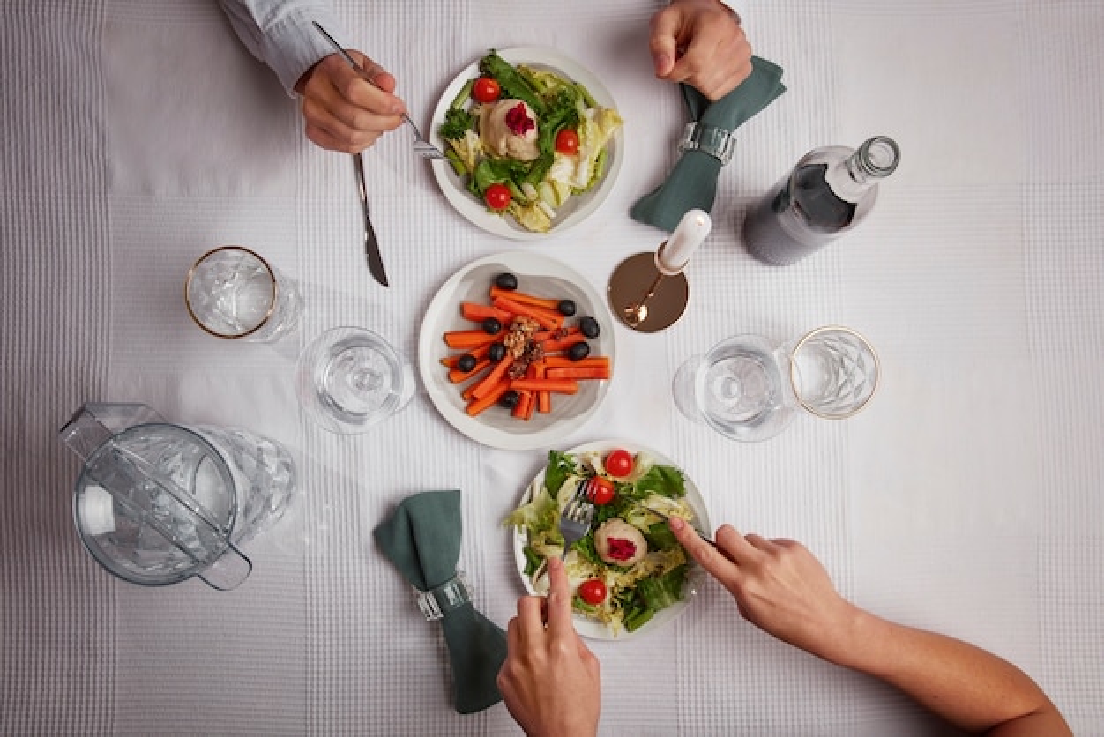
How much distance separates the camera from the plate of carrot stick at (517,351)? -> 1.015 m
Depth estimate for the dark green napkin at (434,568), please. -> 1.004 m
Please estimate how far the glass pitcher at (173,494) lies from the glass bottle at (819,200). -> 0.665 m
